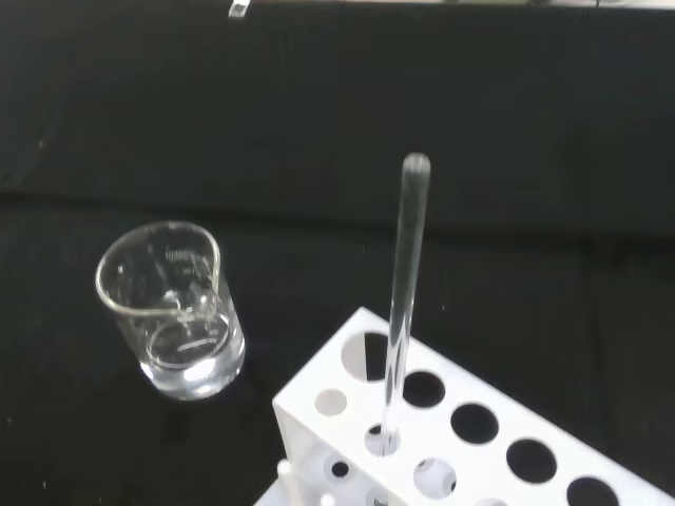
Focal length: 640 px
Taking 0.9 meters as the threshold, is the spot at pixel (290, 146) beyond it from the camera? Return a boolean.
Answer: False
